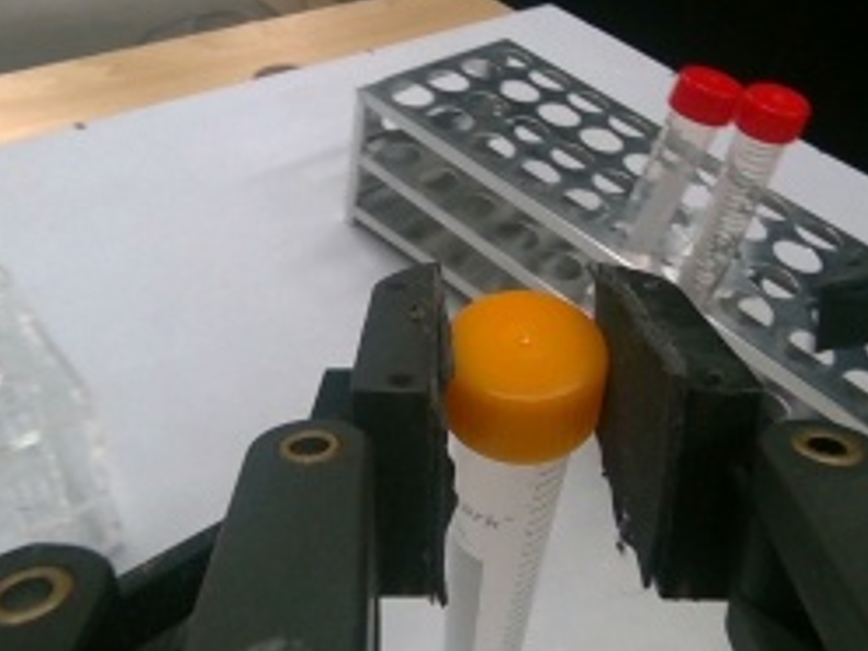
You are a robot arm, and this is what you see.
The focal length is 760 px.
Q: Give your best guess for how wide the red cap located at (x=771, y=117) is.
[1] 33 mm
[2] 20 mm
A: [2]
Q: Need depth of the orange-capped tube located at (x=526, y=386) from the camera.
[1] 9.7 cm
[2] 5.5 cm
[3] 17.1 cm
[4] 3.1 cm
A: [1]
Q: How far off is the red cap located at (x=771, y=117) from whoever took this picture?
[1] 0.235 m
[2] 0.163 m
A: [1]
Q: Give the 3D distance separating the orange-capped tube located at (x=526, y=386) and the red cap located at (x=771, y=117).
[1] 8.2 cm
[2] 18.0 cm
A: [2]
